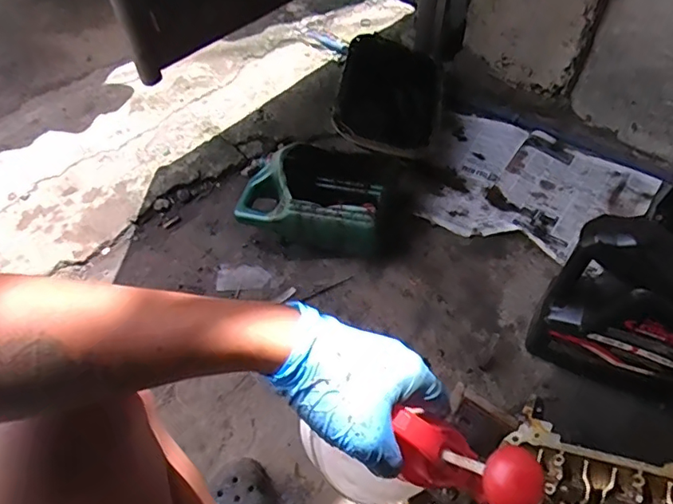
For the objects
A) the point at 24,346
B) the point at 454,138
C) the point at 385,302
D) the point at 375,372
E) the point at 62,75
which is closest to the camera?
the point at 24,346

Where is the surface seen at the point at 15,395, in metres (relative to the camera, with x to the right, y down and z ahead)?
(-0.161, 0.072, 0.265)

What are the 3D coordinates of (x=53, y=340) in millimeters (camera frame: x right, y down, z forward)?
(-140, 44, 261)

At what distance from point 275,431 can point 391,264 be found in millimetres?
356

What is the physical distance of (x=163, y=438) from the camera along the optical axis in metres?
0.41

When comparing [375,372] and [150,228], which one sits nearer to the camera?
[375,372]

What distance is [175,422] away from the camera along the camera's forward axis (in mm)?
798

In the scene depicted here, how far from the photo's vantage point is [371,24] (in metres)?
1.47

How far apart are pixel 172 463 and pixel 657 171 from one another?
1.04 meters

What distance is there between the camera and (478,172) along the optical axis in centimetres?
107.7

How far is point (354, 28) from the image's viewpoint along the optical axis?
1460 mm

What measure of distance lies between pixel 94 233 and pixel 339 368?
0.87 metres

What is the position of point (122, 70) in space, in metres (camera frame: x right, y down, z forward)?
(-0.526, -0.446, 1.293)

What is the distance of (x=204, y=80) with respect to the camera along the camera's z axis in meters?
1.31

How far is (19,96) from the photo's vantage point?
50.75 inches

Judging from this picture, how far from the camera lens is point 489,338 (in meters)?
0.85

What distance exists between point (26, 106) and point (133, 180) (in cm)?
38.8

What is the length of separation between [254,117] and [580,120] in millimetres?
711

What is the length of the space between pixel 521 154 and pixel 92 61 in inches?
45.62

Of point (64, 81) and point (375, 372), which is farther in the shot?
point (64, 81)

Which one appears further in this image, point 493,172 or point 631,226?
point 493,172

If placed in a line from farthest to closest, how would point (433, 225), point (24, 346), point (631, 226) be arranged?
1. point (433, 225)
2. point (631, 226)
3. point (24, 346)

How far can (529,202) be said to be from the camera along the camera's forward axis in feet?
3.35
